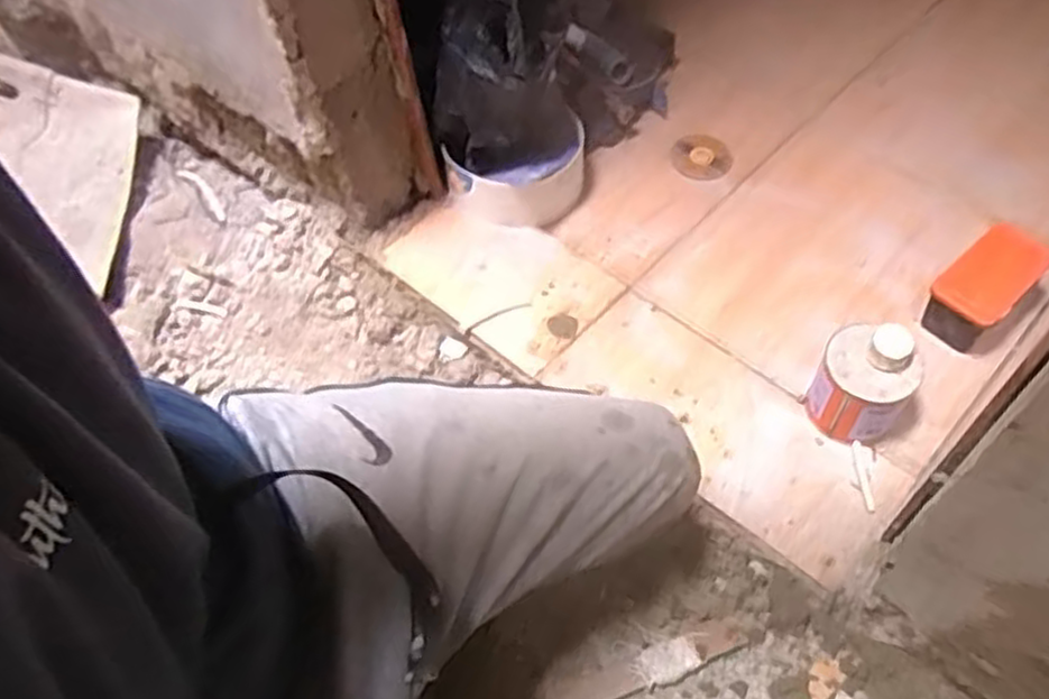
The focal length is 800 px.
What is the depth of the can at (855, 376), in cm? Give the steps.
Opposite edges: (864, 323), (864, 445)
Physical size ≈ 12.9 cm
Size in pixels = 445 − 323 = 122 px
Distance from the camera = focal length × physical size / size in pixels = 800 × 12.9 / 122 = 84.6 cm
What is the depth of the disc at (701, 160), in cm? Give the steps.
Opposite edges: (671, 157), (732, 158)
Physical size ≈ 8.4 cm
Size in pixels = √((732 − 671)² + (158 − 157)²) = 61 px
Distance from the camera = focal length × physical size / size in pixels = 800 × 8.4 / 61 = 110.2 cm
